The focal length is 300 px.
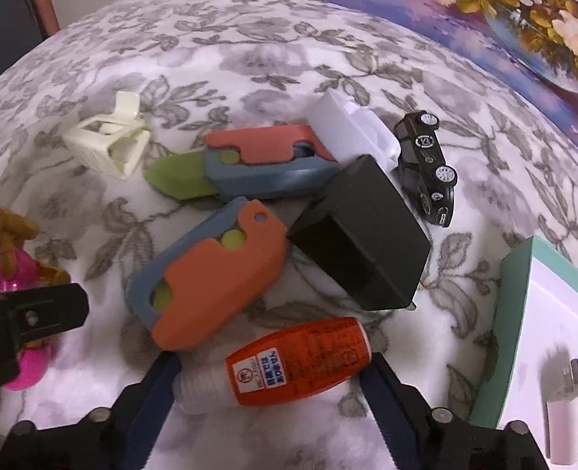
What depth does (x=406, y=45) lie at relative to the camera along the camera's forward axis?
0.279m

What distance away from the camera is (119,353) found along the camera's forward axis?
109 mm

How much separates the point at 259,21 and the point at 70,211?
29.6 cm

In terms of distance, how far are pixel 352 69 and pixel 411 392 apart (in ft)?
0.805

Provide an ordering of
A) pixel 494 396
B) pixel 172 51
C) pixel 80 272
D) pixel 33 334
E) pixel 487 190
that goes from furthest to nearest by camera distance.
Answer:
1. pixel 172 51
2. pixel 487 190
3. pixel 80 272
4. pixel 494 396
5. pixel 33 334

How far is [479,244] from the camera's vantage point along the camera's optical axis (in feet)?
0.491

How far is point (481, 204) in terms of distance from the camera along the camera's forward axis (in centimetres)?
16.5

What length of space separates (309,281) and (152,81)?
0.709ft

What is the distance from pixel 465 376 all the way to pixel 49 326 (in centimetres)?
18.1

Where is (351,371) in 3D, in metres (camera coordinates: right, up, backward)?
(0.024, -0.049, -0.098)

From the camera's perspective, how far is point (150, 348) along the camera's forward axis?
4.41 inches

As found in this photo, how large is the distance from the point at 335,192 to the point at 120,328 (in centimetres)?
11.1

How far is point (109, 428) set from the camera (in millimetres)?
56

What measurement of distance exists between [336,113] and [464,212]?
101mm

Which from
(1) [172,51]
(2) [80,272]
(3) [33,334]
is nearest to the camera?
(3) [33,334]

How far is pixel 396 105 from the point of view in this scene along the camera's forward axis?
0.207 meters

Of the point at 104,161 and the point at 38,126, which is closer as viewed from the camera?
the point at 104,161

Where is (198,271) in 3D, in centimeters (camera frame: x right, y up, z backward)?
(-3.5, -1.4, -11.1)

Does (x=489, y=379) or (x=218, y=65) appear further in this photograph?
(x=218, y=65)

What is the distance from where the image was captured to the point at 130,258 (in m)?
0.133

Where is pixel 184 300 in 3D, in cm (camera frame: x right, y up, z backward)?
(-3.9, -2.4, -10.5)

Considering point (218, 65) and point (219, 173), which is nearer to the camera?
point (219, 173)

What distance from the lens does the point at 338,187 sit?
10.8cm
